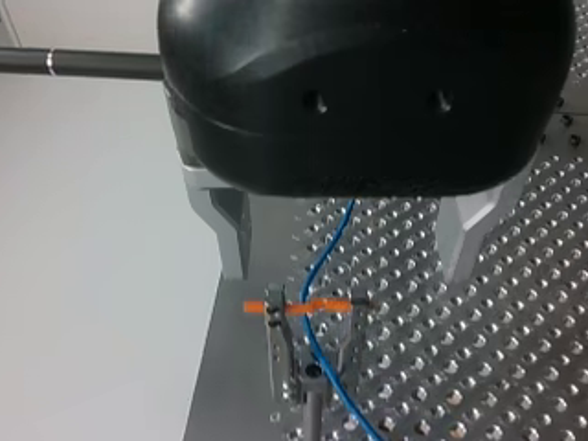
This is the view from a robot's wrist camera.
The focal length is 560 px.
| point (482, 395) distance from lens | 324 millimetres. |
| closer to camera (point (282, 250) vs point (30, 105)) | Point (282, 250). |
| point (283, 333) depth estimate | 179 millimetres. |
| straight-line distance point (482, 395) to point (361, 395) | 72 millimetres. |
| camera range to point (361, 395) | 323 millimetres. |
| Distance (point (283, 333), point (30, 105)) | 1603 millimetres. |
